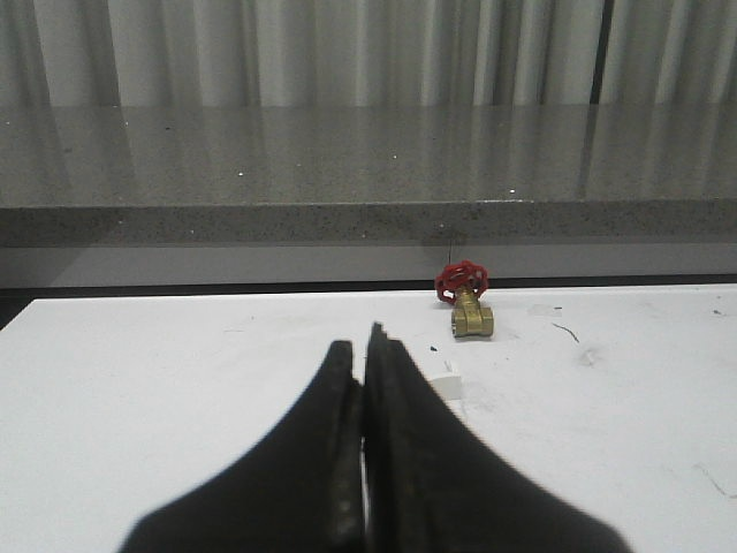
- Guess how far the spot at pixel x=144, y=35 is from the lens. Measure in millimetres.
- 988 mm
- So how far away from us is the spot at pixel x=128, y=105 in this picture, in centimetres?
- 103.5 cm
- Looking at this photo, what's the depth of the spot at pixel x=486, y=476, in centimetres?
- 7.0 cm
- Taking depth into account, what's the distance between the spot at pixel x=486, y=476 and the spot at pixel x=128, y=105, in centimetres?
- 110.5 cm
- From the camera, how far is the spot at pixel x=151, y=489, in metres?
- 0.342 m
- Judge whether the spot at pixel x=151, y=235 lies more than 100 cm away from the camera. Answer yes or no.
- no
